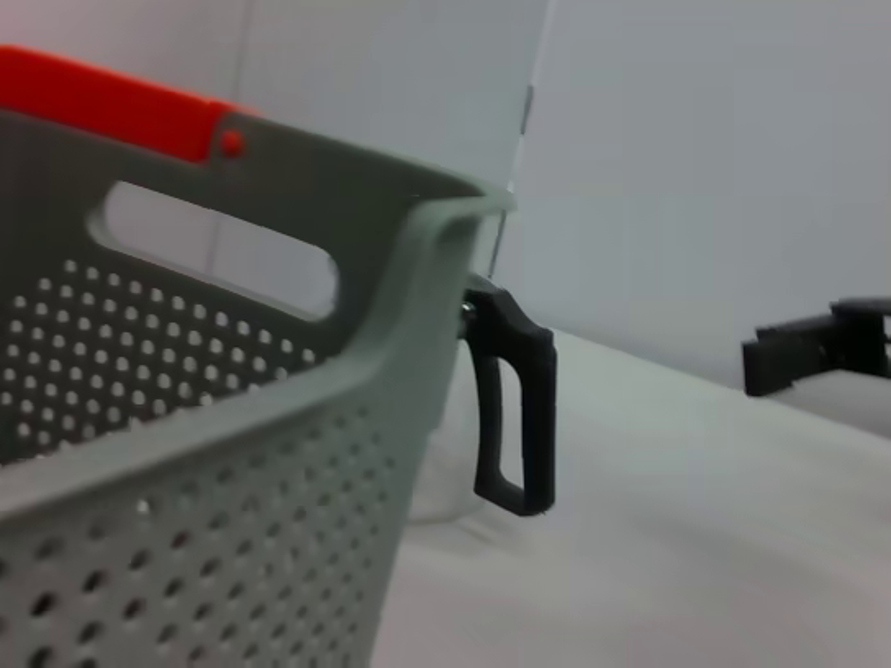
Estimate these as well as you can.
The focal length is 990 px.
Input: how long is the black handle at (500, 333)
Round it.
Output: 0.11 meters
